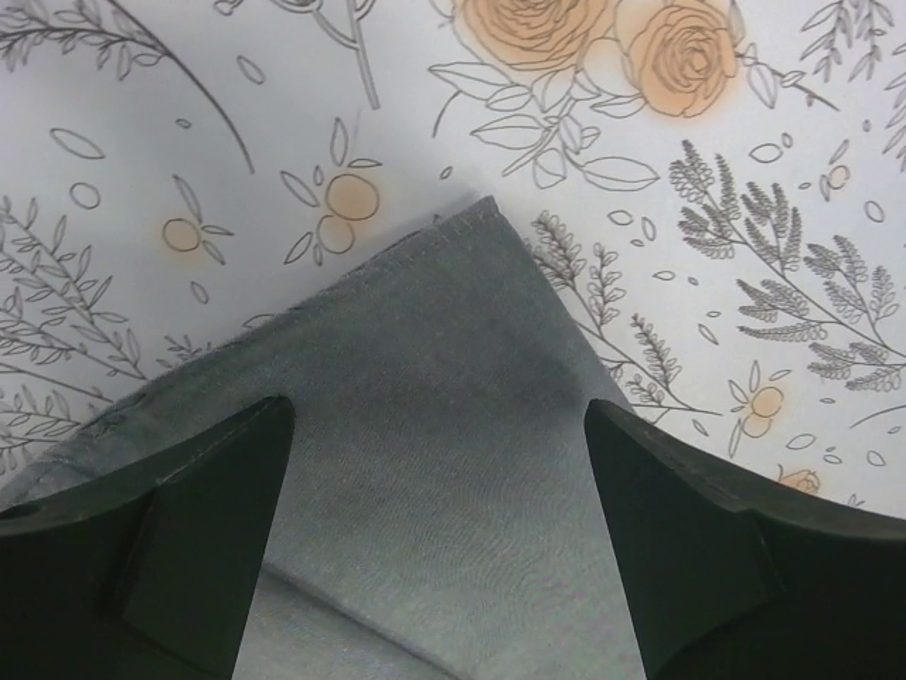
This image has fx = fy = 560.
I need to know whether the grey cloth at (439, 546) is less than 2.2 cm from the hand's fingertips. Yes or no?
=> no
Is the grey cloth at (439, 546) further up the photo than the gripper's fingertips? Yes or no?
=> no
